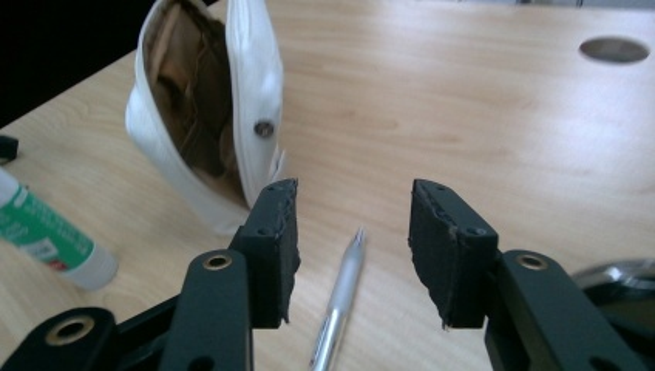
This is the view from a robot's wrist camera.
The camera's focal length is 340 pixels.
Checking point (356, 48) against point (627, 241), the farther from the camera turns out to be point (356, 48).
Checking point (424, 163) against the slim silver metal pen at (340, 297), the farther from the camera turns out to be point (424, 163).
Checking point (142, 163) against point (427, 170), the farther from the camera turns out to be point (142, 163).
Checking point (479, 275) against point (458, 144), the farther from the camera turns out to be point (458, 144).
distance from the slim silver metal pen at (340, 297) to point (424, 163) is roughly 11.9 cm
